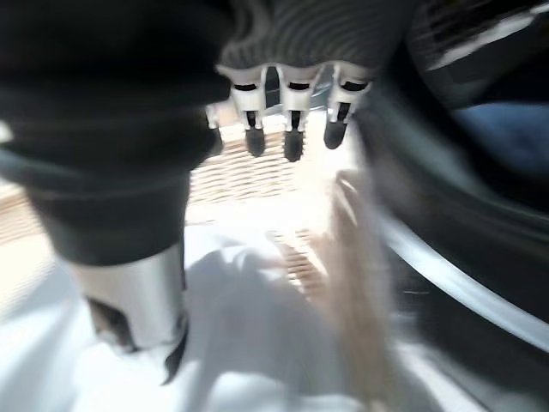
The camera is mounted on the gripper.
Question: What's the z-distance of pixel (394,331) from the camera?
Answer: 16.3 cm

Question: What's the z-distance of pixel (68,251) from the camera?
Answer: 6.5 cm

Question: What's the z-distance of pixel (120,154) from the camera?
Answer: 5.4 cm

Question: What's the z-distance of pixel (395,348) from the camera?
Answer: 16.1 cm

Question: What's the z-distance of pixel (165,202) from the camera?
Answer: 6.6 cm

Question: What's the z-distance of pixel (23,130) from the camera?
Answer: 4.7 cm

